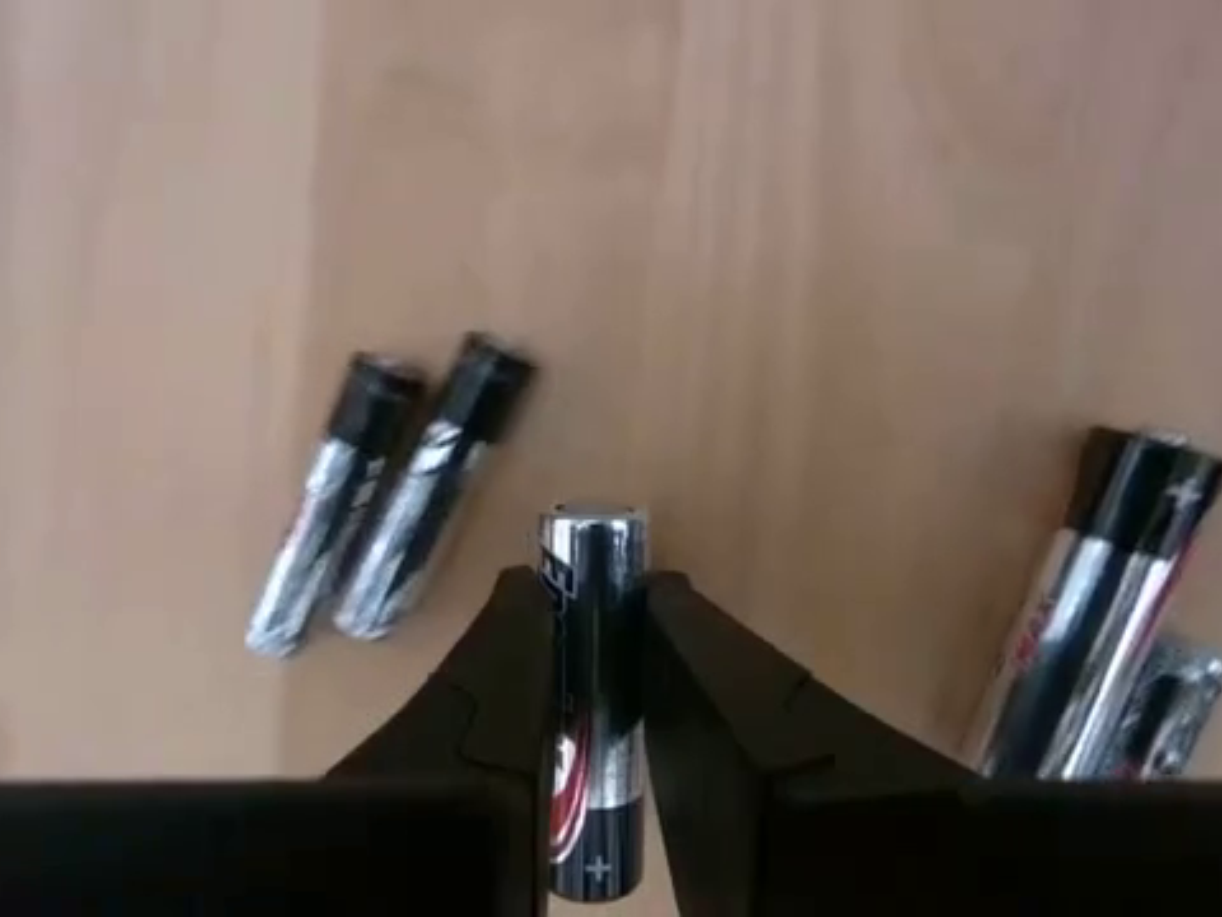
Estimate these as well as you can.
Input: If the two objects switched spots, which would shift left in the camera's view, the thin dark battery at (594, 536) or the silver-and-black battery at (380, 398)?
Output: the thin dark battery
Input: Which direction, left or right as seen by the camera, moves the thin dark battery at (594, 536) horizontally farther from the silvery battery at (1172, 701)?
Output: left
Input: Would it be wrong to say the silvery battery at (1172, 701) is in the left half of the picture?
Output: yes
Input: Scanning this photo from top to bottom, which of the thin dark battery at (594, 536) or the silver-and-black battery at (380, 398) do you reach last?
Output: the thin dark battery
